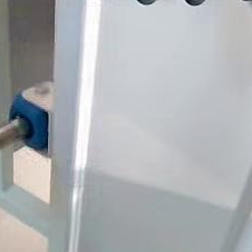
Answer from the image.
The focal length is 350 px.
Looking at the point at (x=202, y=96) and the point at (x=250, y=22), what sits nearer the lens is the point at (x=250, y=22).
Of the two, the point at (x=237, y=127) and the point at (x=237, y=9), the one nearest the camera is the point at (x=237, y=9).
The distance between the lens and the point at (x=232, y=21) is 18.4 centimetres.
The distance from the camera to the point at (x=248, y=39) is 18.3 centimetres.
